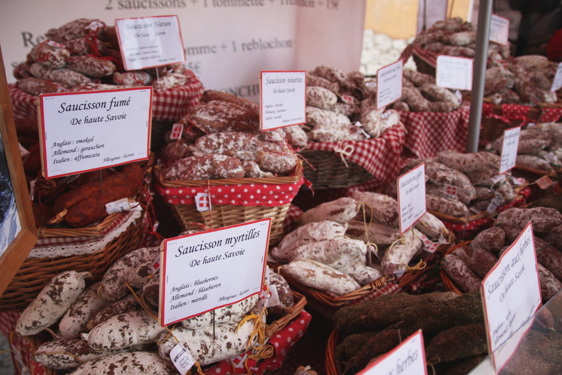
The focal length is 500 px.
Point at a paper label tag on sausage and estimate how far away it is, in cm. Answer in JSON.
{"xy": [122, 206], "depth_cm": 91.1}
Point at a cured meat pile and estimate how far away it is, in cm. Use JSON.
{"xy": [350, 242], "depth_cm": 97.9}
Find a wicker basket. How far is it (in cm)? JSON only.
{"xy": [358, 294], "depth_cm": 92.6}
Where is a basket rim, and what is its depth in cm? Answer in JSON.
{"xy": [230, 181], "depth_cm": 98.9}
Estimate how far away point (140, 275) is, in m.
0.82
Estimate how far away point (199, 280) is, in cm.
72.4
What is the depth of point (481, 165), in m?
1.29
